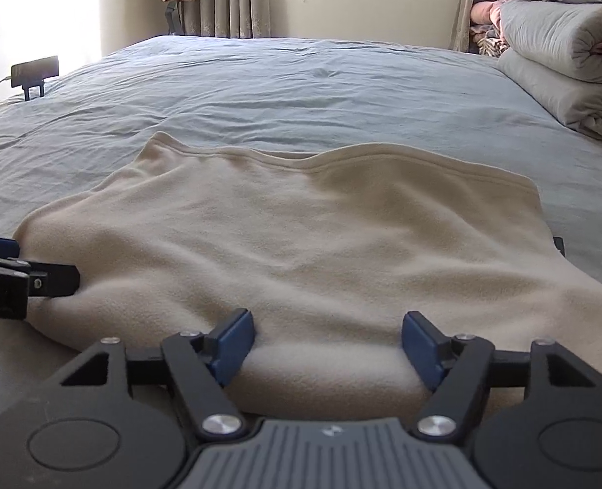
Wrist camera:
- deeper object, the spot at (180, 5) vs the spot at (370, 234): The spot at (180, 5).
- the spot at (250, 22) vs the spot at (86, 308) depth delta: 196.1 centimeters.
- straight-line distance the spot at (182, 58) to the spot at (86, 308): 105.7 centimeters.
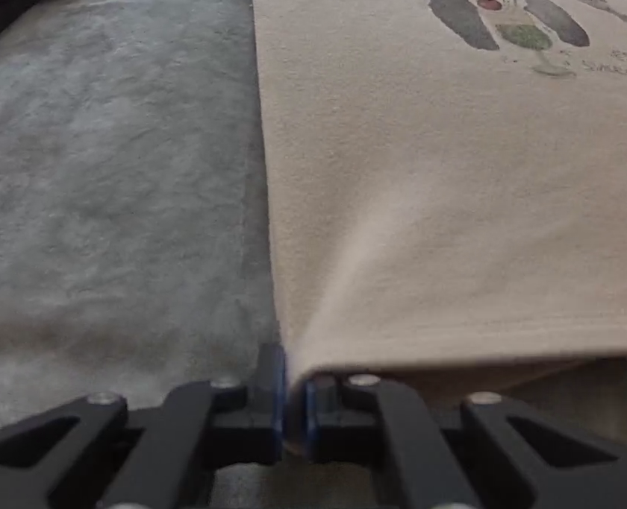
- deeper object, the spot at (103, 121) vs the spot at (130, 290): The spot at (103, 121).
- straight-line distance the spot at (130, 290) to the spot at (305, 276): 5.9 centimeters.
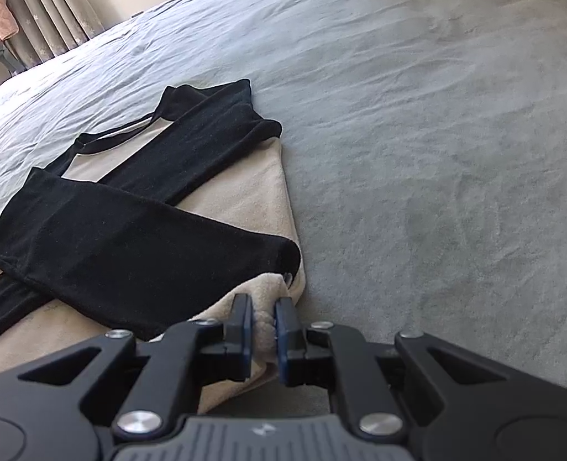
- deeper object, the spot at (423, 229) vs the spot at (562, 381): The spot at (423, 229).
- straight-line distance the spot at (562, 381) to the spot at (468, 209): 11.5 centimeters.
